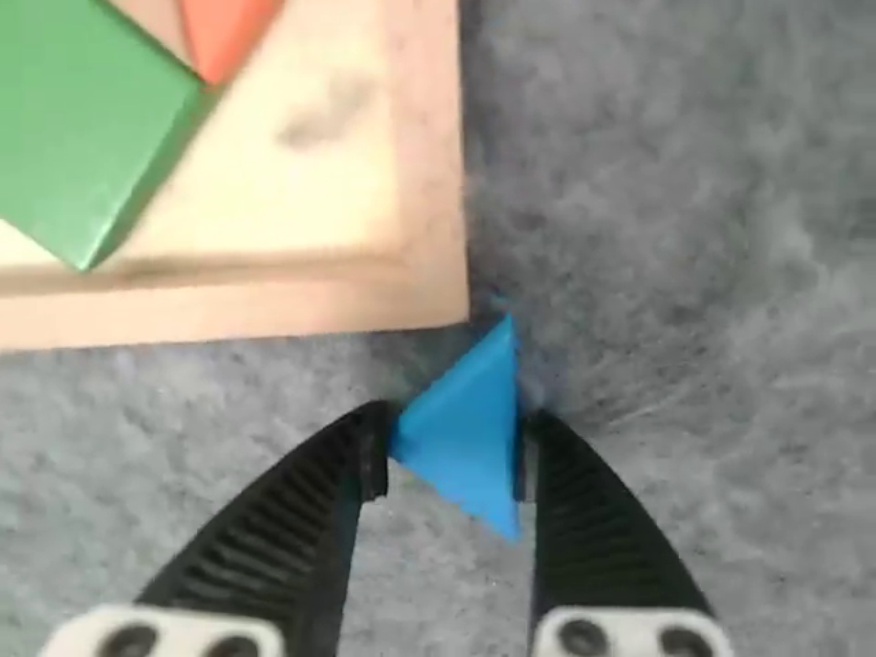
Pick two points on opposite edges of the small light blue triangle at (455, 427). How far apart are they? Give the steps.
Physical size ≈ 2.4 cm
Endpoints: (393, 427), (516, 427)
Apparent size = 516 − 393 = 123 px
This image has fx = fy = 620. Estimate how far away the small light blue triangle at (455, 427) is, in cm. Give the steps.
Depth = focal length × physical size ÷ apparent size = 620 × 2.4 ÷ 123 = 12.1 cm
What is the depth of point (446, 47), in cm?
9.6
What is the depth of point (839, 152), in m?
0.10
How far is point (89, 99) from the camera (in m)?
0.10
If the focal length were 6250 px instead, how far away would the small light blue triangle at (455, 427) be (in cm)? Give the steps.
Depth = focal length × physical size ÷ apparent size = 6250 × 2.4 ÷ 123 = 122.0 cm
